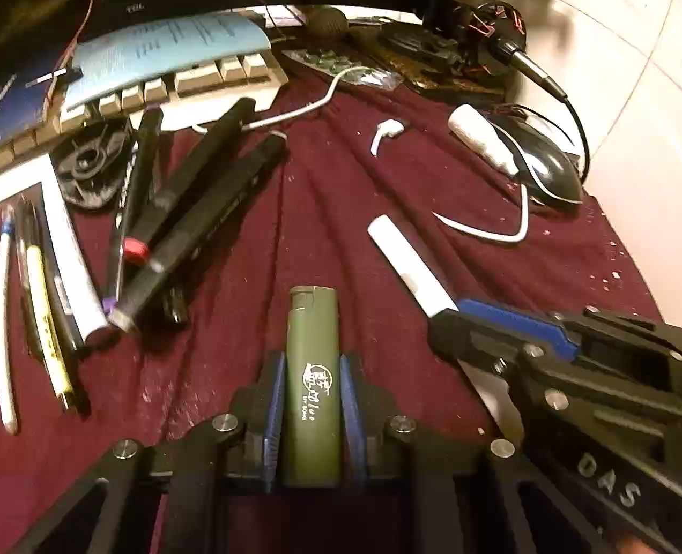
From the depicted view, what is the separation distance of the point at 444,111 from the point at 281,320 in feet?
0.719

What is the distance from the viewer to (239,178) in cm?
15.7

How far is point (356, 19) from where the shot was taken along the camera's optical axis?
313mm

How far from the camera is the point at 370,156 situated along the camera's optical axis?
19.4cm

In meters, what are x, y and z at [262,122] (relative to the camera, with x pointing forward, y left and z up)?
(0.198, 0.051, 0.102)

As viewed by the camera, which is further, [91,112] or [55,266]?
[91,112]

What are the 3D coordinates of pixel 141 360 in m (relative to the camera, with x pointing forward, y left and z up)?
(0.115, 0.081, -0.035)

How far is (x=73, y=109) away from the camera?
160 millimetres

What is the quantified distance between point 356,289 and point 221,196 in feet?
0.256

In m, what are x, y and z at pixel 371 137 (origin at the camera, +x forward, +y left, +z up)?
(0.209, -0.022, 0.093)

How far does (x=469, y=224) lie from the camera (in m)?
0.185

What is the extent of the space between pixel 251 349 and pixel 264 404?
0.043m

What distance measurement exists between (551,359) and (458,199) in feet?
0.432

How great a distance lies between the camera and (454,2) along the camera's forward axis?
0.220m

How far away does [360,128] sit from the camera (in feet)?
0.695

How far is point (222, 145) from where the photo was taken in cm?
16.8

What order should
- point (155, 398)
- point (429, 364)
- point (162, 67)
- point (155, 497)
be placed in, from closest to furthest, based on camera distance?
point (155, 497) < point (155, 398) < point (429, 364) < point (162, 67)

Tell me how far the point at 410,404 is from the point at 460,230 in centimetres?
10.3

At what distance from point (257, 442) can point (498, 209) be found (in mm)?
197

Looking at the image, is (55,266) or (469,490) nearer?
(469,490)

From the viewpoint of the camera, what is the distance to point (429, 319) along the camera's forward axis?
0.471ft

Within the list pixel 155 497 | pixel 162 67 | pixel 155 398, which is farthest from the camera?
pixel 162 67

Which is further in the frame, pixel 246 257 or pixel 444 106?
pixel 444 106
